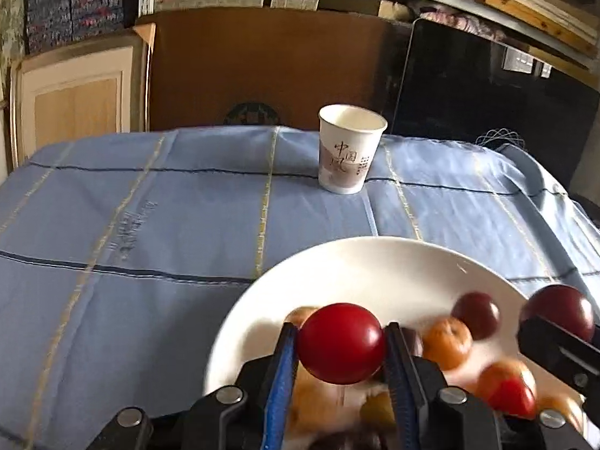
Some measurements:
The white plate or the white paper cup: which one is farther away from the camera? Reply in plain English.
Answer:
The white paper cup sits farther back.
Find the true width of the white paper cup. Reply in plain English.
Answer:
I'd put it at 2.4 inches.
